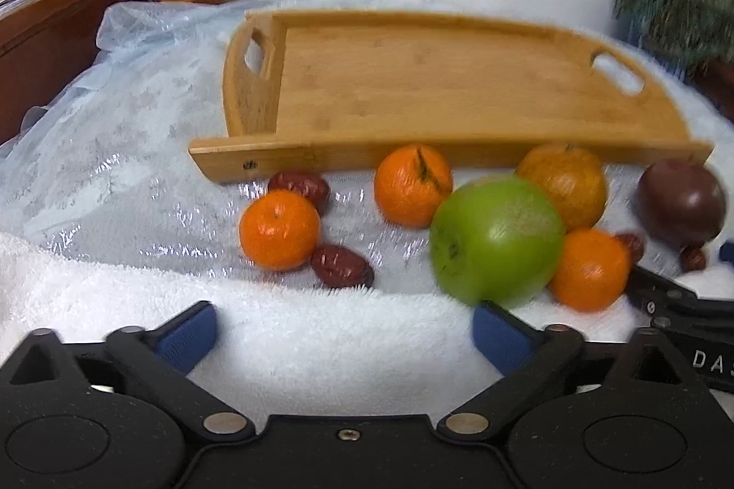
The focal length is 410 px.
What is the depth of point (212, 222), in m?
0.204
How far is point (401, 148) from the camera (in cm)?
20.4
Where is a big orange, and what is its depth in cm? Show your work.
Location: (281, 226)
Edge pixels: (239, 230), (319, 230)
Size in the image = 319 − 239 = 80 px
True size ≈ 3.6 cm
Depth = focal length × true size ÷ size in the image = 410 × 3.6 ÷ 80 = 18.4 cm
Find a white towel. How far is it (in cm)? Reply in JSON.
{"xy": [293, 351], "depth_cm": 14.4}
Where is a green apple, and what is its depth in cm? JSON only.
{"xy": [496, 233], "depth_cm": 15.0}
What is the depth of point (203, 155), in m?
0.206
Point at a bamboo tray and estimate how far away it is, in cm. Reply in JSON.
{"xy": [345, 86], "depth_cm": 29.7}
